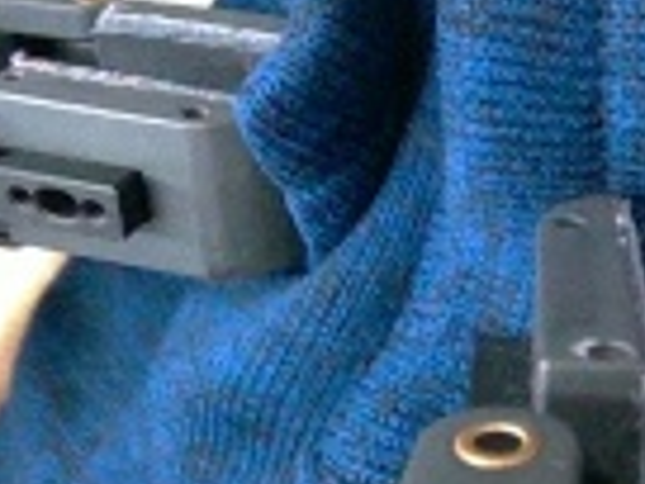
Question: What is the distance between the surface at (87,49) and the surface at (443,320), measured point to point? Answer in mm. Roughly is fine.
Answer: 78

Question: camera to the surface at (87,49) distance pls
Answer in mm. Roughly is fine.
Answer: 165

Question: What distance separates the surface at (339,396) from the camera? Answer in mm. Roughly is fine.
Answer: 137

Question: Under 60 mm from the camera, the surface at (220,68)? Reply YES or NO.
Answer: NO

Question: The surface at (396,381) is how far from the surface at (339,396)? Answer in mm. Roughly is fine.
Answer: 19

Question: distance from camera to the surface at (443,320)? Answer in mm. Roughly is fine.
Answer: 117

